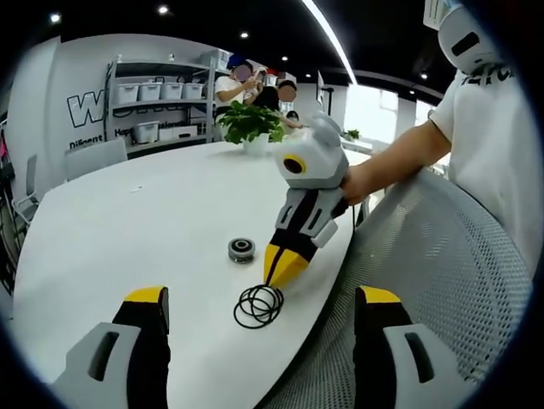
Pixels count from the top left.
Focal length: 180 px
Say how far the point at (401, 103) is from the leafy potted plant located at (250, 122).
Somewhere around 532.0 cm.
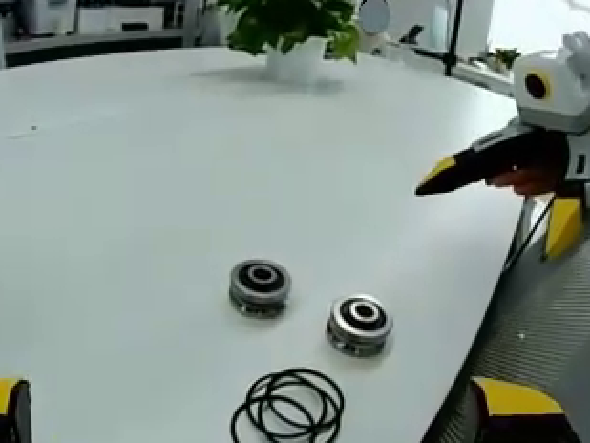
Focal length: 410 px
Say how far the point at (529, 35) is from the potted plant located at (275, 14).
Somewhere around 483.3 cm.
